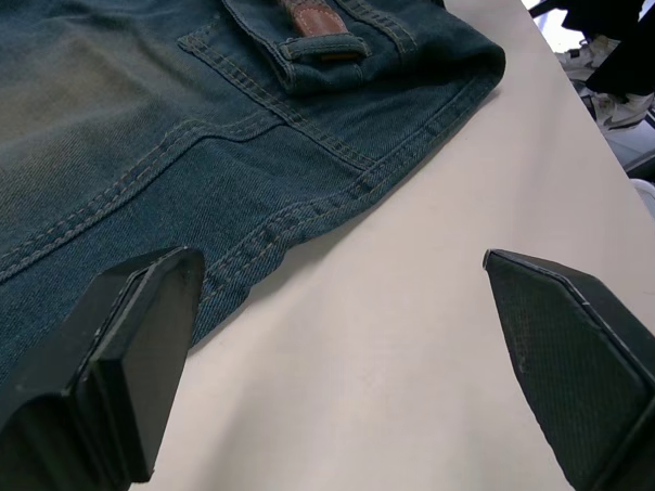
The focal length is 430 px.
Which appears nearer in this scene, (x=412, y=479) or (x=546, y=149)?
(x=412, y=479)

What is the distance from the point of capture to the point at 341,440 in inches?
6.13

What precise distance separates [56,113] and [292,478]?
201 millimetres

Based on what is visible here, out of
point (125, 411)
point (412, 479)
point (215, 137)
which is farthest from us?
point (215, 137)

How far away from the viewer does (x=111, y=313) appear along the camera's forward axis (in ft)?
0.209

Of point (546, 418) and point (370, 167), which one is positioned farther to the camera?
point (370, 167)

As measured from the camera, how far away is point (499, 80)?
0.270 metres

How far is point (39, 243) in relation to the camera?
16.5 cm

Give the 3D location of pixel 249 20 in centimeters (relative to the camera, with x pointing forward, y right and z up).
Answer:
(26.0, -4.8, 13.9)

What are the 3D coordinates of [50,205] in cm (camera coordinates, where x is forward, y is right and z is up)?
(17.5, -11.5, 1.7)

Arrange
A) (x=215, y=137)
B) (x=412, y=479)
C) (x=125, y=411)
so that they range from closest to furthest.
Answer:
(x=125, y=411)
(x=412, y=479)
(x=215, y=137)

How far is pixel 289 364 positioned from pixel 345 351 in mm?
23

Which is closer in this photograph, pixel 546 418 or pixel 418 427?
pixel 546 418

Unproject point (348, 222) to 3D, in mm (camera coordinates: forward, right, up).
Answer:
(207, 10, 11)

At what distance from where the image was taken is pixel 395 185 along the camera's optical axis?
0.731 feet

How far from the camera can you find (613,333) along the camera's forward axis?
0.064 metres

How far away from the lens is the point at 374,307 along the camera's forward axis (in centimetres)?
18.5

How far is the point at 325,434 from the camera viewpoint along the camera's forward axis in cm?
15.7

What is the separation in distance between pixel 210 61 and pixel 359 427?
21.1 centimetres

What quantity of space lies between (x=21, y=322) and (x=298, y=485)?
11.4cm

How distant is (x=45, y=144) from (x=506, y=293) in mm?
198

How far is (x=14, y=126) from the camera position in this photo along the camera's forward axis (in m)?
0.203

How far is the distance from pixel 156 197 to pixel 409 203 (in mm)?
121
